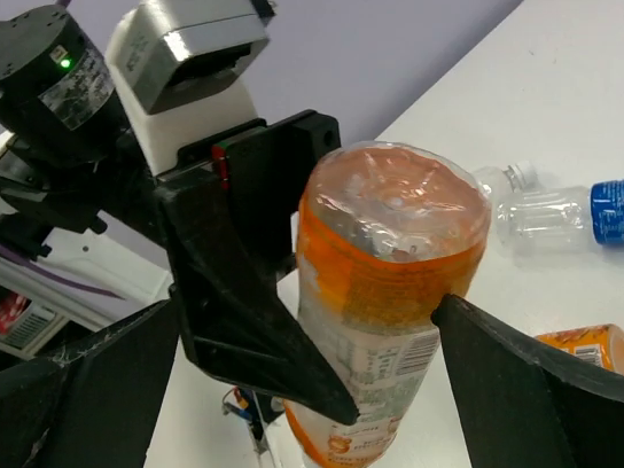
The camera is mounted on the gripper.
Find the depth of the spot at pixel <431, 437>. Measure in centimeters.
45.0 cm
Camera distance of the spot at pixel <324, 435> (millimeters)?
207 mm
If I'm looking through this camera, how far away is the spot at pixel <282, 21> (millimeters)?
724 mm
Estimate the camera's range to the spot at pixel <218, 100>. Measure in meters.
0.187 m
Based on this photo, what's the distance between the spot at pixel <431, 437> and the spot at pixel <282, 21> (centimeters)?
63.1 cm
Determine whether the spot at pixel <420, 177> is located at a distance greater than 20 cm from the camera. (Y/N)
N
